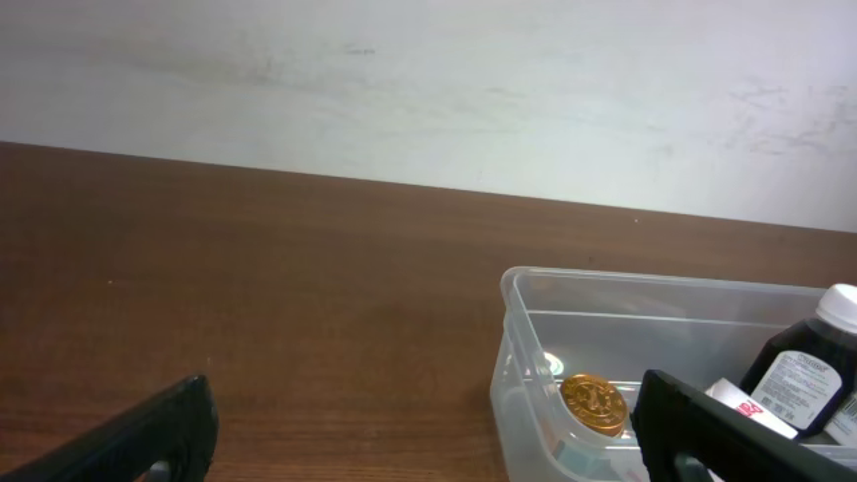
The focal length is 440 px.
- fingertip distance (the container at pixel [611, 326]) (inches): 9.6
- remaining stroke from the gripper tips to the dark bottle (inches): 6.2
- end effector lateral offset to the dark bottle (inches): right 10.1
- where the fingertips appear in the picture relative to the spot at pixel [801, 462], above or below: above
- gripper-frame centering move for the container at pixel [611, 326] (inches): right 5.0, down 4.5
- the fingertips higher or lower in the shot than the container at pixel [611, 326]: lower
